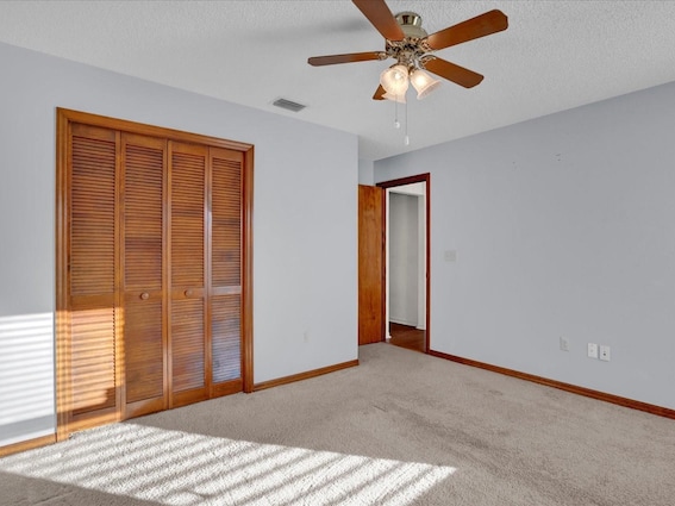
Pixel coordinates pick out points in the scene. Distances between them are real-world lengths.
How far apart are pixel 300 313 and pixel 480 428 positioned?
6.09 feet

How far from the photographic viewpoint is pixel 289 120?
12.0 feet

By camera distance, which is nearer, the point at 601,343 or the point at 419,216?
the point at 601,343

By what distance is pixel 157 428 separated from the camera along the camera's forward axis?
2723 mm

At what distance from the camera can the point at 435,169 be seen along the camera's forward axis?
4.61 meters

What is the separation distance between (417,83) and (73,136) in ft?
7.63

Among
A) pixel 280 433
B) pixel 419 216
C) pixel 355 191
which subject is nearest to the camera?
pixel 280 433

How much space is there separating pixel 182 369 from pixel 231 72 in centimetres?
231

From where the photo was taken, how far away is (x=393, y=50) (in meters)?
2.00

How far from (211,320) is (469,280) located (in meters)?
2.74

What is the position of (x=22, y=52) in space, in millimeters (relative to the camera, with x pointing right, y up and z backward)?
(-1999, 1269, -2486)

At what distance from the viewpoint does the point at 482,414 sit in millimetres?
2911

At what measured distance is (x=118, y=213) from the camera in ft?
9.22

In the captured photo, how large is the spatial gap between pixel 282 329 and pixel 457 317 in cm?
203

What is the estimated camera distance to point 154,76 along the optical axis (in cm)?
285

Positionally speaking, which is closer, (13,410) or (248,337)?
(13,410)

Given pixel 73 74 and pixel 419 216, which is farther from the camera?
pixel 419 216

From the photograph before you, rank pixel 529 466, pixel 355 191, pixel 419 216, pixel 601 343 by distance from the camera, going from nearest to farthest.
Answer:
pixel 529 466 → pixel 601 343 → pixel 355 191 → pixel 419 216

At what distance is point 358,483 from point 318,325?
1919mm

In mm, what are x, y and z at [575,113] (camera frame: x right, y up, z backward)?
(2158, 1262, -3381)

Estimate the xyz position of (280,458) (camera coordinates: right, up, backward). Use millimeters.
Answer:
(-344, -1247, -2319)

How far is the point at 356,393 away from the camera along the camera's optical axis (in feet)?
11.0

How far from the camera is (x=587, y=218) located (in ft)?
10.9
